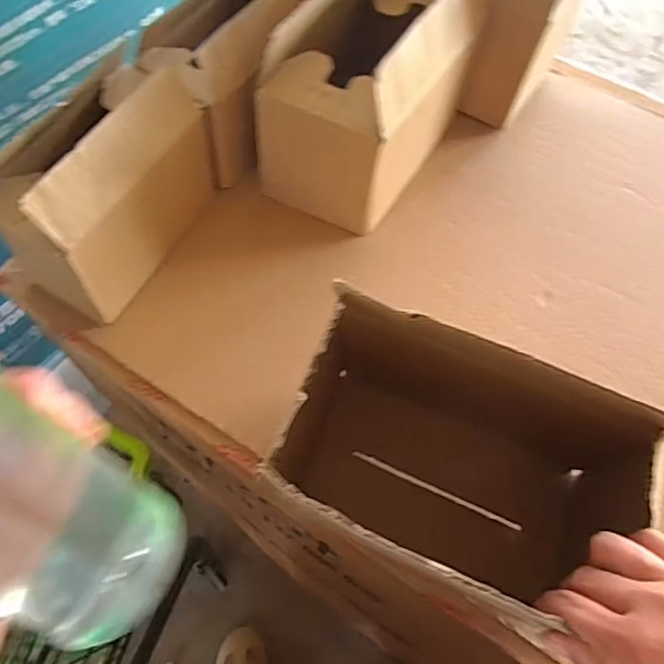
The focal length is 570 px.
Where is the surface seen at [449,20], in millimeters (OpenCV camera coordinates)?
(110, -292, 507)

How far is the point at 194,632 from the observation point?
1168 millimetres

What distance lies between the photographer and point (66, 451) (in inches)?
9.92

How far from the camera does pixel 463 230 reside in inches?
25.40

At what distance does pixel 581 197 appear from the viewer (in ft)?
2.211

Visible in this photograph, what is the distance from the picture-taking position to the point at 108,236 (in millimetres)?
493

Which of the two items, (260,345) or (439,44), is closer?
(439,44)

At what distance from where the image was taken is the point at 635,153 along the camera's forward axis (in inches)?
28.15

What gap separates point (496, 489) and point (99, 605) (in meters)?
0.363

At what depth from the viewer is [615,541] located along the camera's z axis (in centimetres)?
28.9

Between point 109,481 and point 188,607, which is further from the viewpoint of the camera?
point 188,607

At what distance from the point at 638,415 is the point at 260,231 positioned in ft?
1.458

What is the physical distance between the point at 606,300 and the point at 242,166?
43.2 cm

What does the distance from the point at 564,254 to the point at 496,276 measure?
0.087m

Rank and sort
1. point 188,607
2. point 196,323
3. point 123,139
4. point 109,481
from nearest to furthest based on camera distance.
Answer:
point 109,481
point 123,139
point 196,323
point 188,607

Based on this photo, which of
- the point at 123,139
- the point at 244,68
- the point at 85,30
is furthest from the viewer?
the point at 85,30

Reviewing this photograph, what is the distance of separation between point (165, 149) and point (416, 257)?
0.945 ft

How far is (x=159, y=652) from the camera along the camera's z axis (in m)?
1.147

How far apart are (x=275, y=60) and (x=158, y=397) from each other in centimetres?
33.1

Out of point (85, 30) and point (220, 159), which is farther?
point (85, 30)

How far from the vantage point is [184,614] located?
3.839ft

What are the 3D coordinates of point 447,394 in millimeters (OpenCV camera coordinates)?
(111, 59, 550)

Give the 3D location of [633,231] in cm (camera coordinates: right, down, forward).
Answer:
(35.4, -11.9, 65.5)
